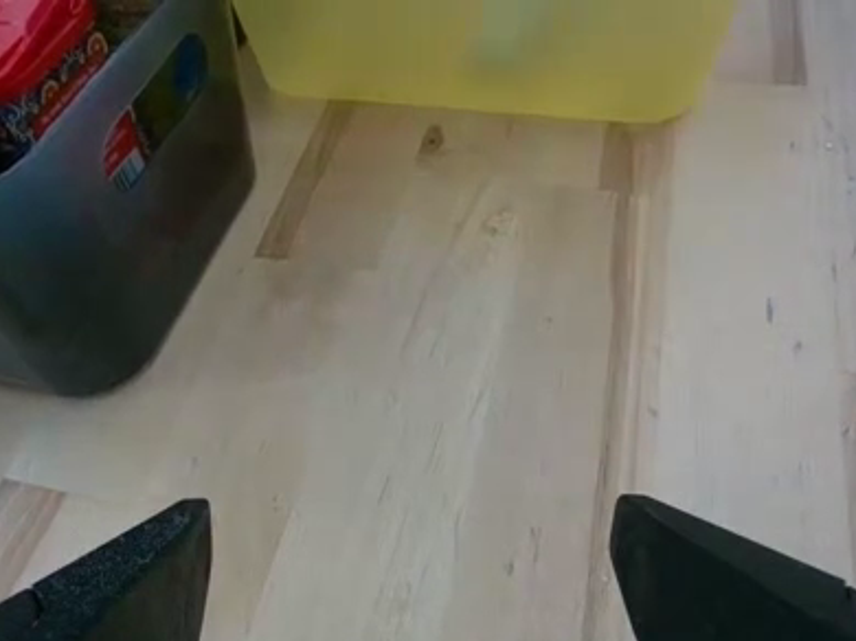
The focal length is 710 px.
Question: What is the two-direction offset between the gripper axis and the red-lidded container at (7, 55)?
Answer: 9.3 cm to the left, 7.6 cm up

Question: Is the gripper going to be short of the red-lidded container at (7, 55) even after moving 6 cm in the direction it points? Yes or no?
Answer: Yes

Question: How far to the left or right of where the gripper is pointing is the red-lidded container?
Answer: 9.3 cm to the left

